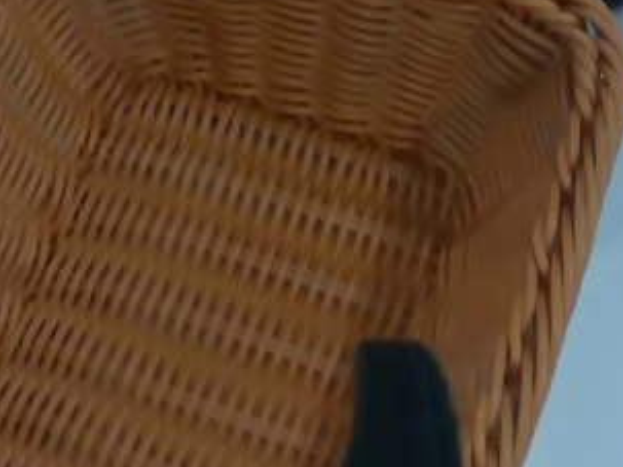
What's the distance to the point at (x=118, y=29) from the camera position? 16.7 inches
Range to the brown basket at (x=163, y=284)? 16.3 inches
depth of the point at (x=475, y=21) 13.8 inches
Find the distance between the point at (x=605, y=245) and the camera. 16.4 inches
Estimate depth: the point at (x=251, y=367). 15.9 inches
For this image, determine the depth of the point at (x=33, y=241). 16.3 inches
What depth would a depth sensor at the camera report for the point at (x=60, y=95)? 16.3 inches
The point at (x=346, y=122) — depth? 16.8 inches
